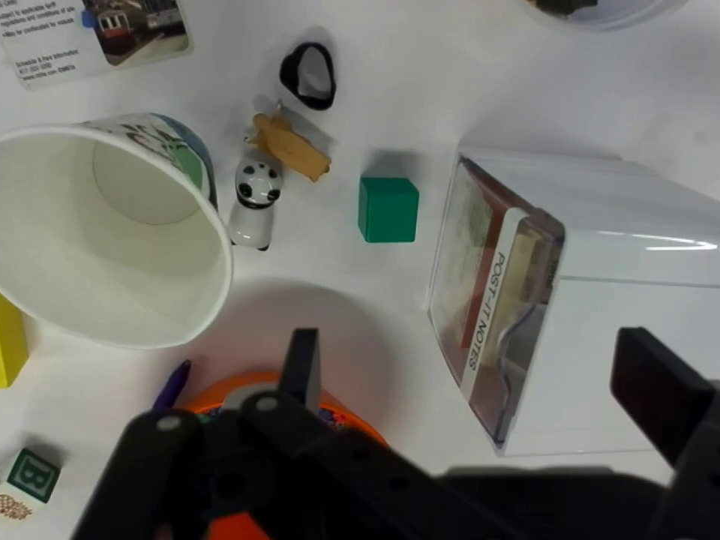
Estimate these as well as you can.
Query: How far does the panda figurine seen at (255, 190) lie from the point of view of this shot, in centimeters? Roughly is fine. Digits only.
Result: 30
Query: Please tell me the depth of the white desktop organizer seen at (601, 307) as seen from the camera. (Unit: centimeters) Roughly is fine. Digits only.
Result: 22
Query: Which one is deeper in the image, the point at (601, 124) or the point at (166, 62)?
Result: point at (601, 124)
